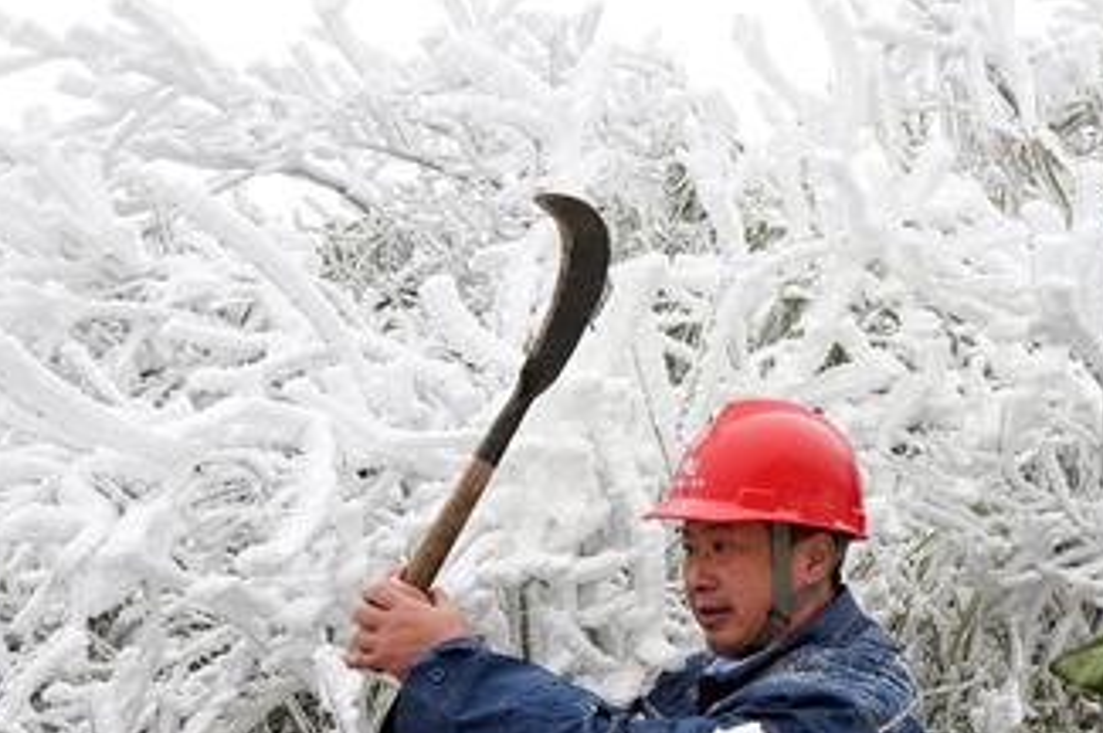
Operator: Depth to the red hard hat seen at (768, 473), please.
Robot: 3.12 meters from the camera.
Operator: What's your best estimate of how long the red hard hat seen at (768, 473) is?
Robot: Approximately 0.25 meters.
